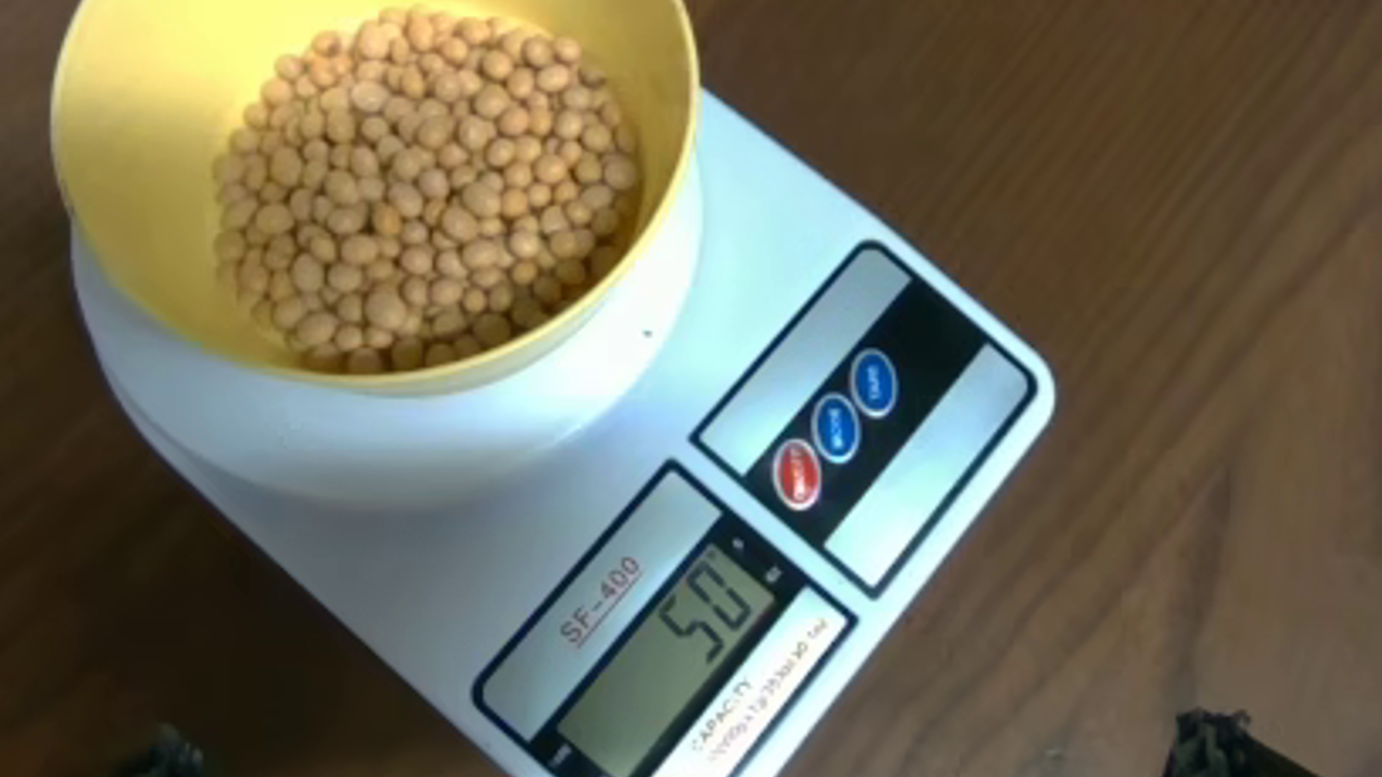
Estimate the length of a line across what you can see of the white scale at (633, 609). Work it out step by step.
True size ≈ 15.0 cm
Opposite edges: (339, 615), (757, 132)
Apparent size = √((757 - 339)² + (615 - 132)²) = 639 px
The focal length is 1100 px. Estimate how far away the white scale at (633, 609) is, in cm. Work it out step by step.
Distance from the camera = focal length × true size / apparent size = 1100 × 15.0 / 639 = 25.8 cm
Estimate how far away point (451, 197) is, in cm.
23.3
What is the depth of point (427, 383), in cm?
19.5
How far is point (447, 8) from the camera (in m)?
0.253
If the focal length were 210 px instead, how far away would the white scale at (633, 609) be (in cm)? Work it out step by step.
Distance from the camera = focal length × true size / apparent size = 210 × 15.0 / 639 = 4.9 cm
